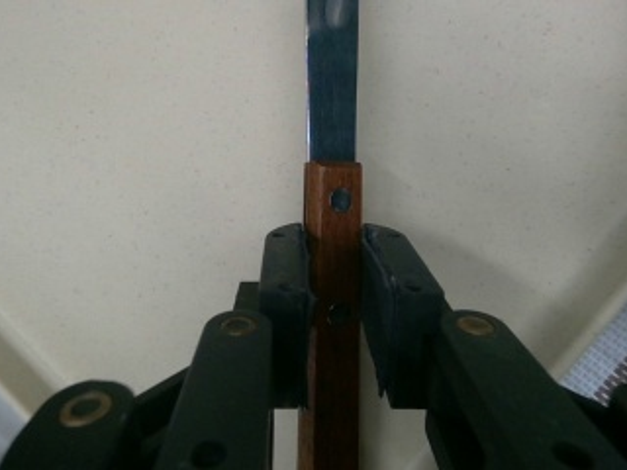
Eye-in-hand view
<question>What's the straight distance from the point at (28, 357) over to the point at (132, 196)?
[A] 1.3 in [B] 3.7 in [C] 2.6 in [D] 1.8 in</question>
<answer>[C] 2.6 in</answer>
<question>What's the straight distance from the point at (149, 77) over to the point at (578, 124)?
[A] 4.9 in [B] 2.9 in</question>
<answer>[A] 4.9 in</answer>
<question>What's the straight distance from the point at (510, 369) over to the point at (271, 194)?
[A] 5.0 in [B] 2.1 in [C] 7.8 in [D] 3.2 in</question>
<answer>[D] 3.2 in</answer>
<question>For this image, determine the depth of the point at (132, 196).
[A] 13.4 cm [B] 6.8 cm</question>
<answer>[A] 13.4 cm</answer>
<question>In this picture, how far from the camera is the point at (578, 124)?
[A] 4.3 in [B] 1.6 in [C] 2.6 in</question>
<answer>[A] 4.3 in</answer>
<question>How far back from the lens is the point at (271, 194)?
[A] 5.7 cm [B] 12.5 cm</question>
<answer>[B] 12.5 cm</answer>
